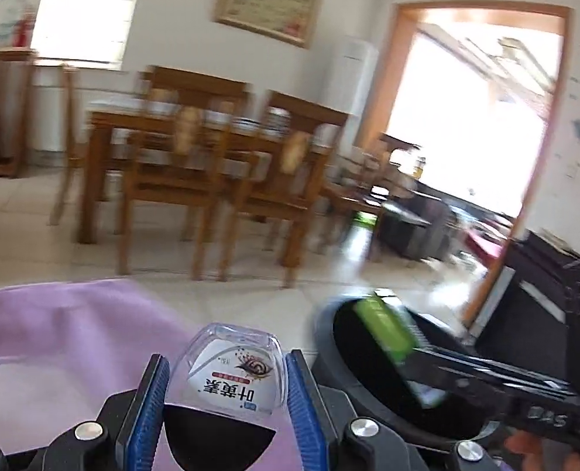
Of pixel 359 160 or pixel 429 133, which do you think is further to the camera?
pixel 429 133

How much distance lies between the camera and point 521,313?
1818 millimetres

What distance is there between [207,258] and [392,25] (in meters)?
3.165

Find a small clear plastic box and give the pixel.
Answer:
(233,375)

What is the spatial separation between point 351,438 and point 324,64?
13.031ft

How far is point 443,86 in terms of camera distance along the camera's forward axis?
12.850 ft

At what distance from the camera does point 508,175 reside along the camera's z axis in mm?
4045

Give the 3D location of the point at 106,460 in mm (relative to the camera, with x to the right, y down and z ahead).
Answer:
(-37, 47, 58)

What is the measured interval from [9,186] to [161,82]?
1.810m

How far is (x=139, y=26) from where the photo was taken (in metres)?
2.727

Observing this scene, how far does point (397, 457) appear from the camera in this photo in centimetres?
6.4

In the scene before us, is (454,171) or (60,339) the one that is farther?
(454,171)

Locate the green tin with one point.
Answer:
[384, 326]

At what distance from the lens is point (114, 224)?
209.6 cm

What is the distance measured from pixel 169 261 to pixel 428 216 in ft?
7.657

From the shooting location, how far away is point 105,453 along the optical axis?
6.0 cm

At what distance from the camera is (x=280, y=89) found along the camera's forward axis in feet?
11.535

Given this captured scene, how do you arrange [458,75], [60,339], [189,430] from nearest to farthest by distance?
[189,430], [60,339], [458,75]

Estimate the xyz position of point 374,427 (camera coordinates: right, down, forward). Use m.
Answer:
(0.021, 0.043, 0.074)
